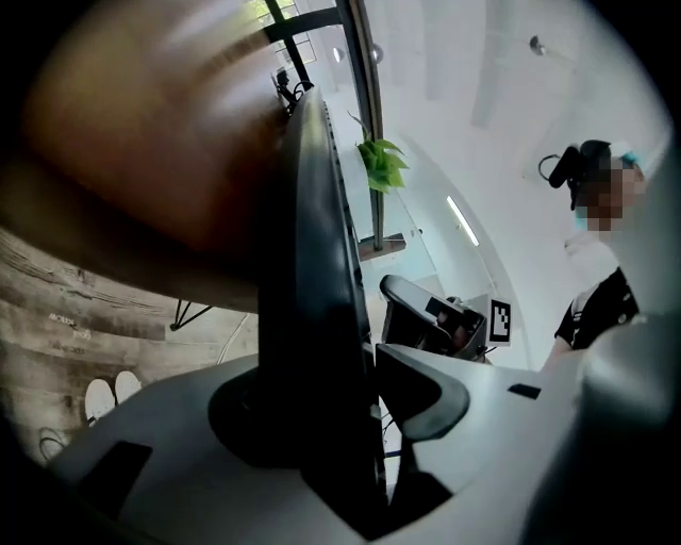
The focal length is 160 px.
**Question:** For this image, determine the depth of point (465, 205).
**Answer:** 1.58 metres.

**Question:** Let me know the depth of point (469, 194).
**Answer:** The camera is 1.57 metres from point (469, 194).

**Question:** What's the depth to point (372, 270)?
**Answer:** 3.61 metres from the camera.

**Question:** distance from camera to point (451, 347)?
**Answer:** Around 0.16 metres.

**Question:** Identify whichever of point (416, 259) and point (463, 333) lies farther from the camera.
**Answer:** Point (416, 259) is the more distant one.

